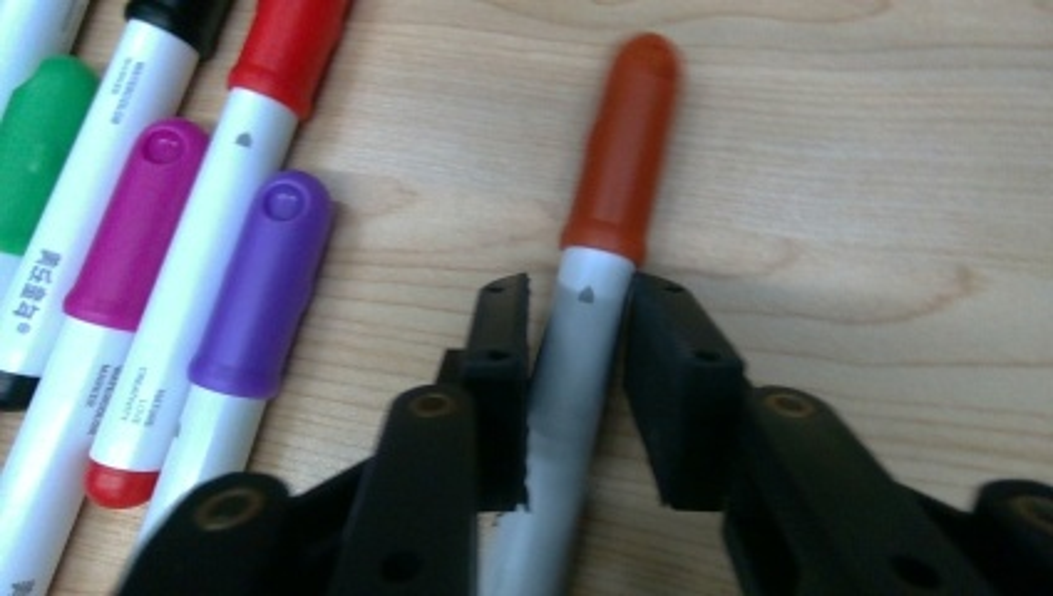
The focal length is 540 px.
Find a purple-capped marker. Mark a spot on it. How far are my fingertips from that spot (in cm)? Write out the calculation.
Where the fingertips would meet: at (567, 338), depth ≈ 11.2 cm
Purple-capped marker: at (269, 284), depth ≈ 10.7 cm
Ahead = object depth - fingertip depth = 10.7 - 11.2 = -0.5 cm
Right of the fingertips ≈ -6.0 cm
Down from the fingertips ≈ -1.1 cm
Total distance = sqrt(ahead^2 + right^2 + down^2) = sqrt((-0.5)^2 + (-6.0)^2 + (-1.1)^2) = 6.1 cm
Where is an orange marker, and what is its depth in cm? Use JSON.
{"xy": [604, 232], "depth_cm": 10.6}
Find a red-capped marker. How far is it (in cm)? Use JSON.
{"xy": [296, 28], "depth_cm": 11.7}
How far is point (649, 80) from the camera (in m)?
0.109
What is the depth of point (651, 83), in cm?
10.9
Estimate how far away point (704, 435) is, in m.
0.073
